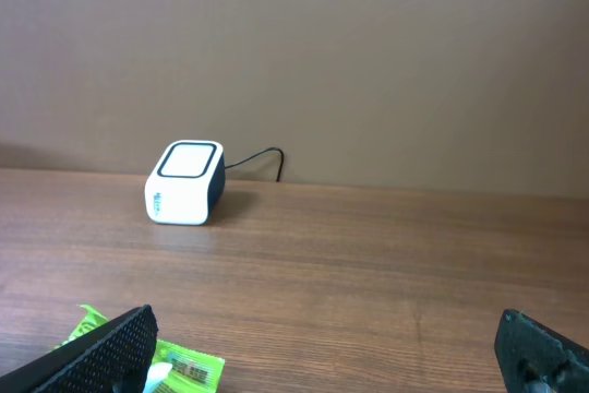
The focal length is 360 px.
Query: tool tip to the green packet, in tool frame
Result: 0.101 m to the left, then 0.165 m down, then 0.121 m forward
